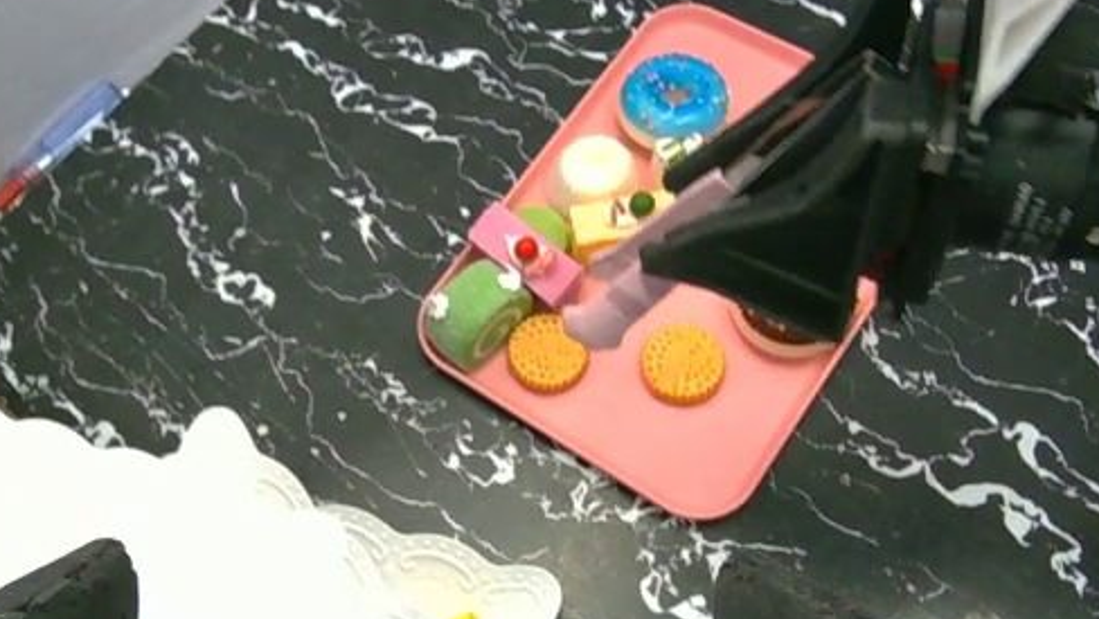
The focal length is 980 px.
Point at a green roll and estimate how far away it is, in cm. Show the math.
Pixel: (485, 302)
Edge pixels: (438, 350), (512, 275)
Size in pixels = √((512 - 438)² + (350 - 275)²) = 105 px
Real size ≈ 6.0 cm
Depth = focal length · real size / size in pixels = 980 · 6.0 / 105 = 56.0 cm
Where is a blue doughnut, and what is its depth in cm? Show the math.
Pixel: (676, 88)
Edge pixels: (622, 105), (726, 88)
Size in pixels = √((726 - 622)² + (105 - 88)²) = 105 px
Real size ≈ 6.5 cm
Depth = focal length · real size / size in pixels = 980 · 6.5 / 105 = 60.7 cm
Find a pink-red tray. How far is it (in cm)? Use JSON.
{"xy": [690, 453], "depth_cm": 54.9}
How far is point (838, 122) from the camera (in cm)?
32.7
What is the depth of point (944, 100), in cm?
28.0
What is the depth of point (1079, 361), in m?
0.545
